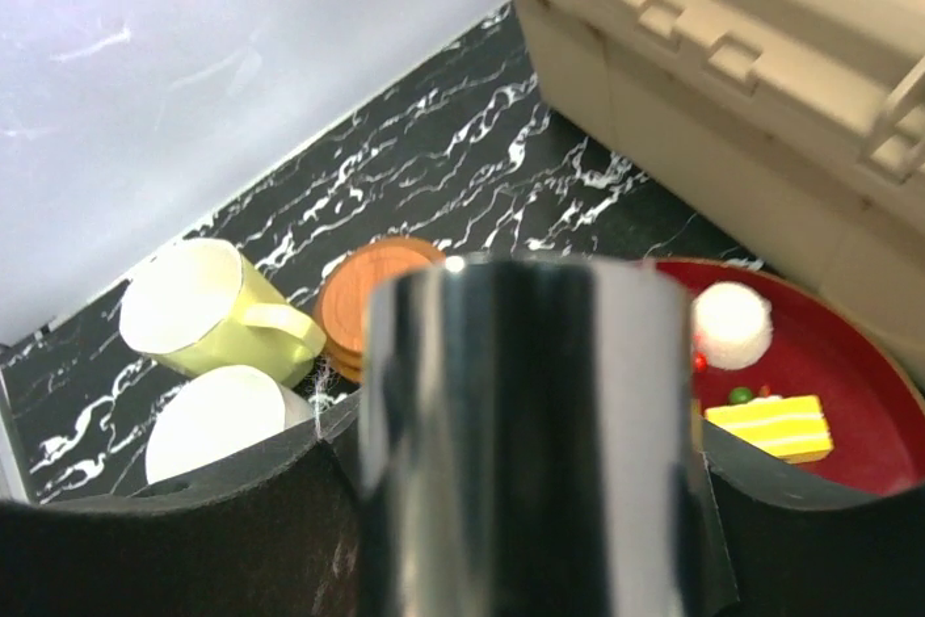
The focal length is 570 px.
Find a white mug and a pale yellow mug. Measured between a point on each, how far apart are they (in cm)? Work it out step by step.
White mug: pixel (232, 407), depth ≈ 33.6 cm
Pale yellow mug: pixel (206, 315), depth ≈ 35.2 cm
Difference across the image ≈ 6.0 cm
Depth difference = 35.2 − 33.6 = 1.6 cm
Straight-line distance = √(difference across the image² + depth difference²) = √(6.0² + 1.6²) = 6.2 cm
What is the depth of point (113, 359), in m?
0.483
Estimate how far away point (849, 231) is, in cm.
30.5
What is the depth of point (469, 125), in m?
0.535
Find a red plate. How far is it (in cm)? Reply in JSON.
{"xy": [820, 361], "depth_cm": 37.0}
